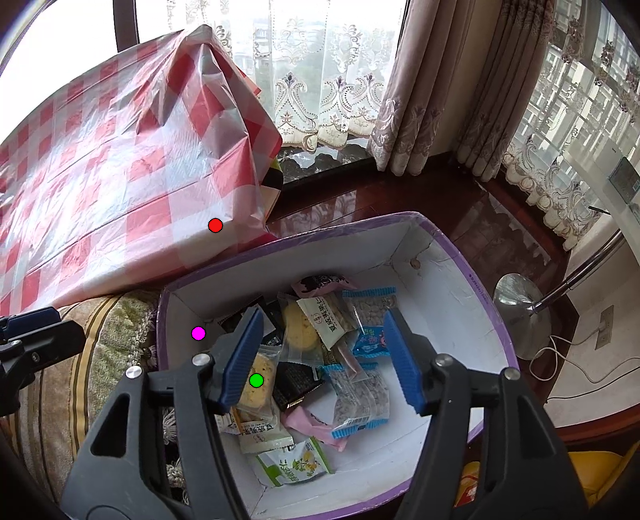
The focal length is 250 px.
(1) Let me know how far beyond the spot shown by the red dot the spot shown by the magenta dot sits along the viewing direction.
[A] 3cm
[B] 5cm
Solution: B
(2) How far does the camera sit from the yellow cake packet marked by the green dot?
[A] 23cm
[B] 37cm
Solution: A
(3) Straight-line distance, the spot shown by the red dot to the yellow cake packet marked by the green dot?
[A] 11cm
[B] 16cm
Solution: B
